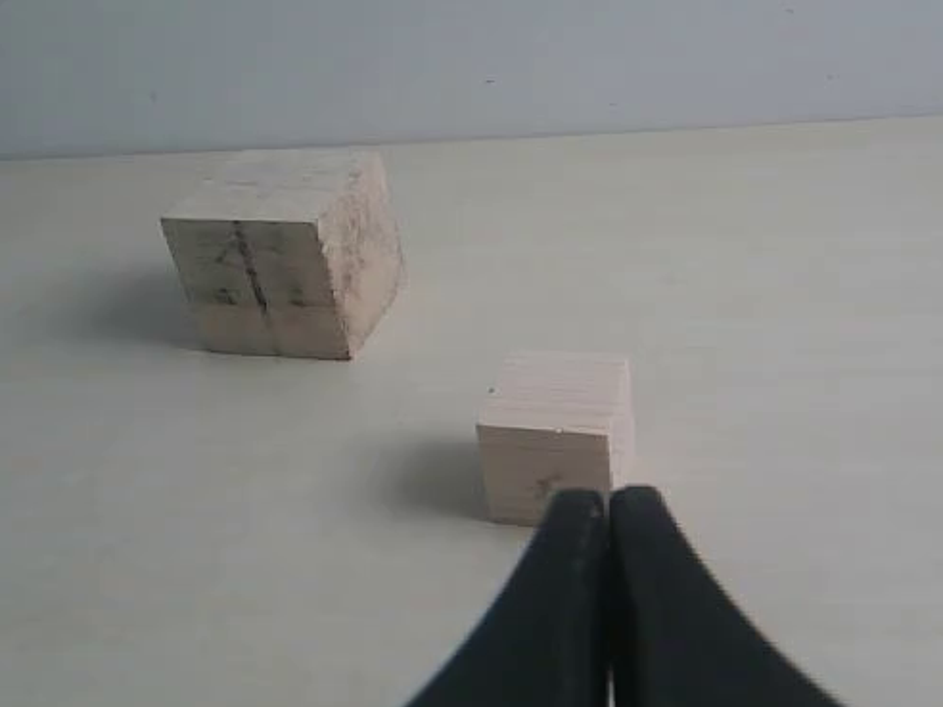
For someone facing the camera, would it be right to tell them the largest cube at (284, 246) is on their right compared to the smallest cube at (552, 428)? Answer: yes
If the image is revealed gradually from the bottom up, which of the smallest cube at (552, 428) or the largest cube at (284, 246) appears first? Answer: the smallest cube
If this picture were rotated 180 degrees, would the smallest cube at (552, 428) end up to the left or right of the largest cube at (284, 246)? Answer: left
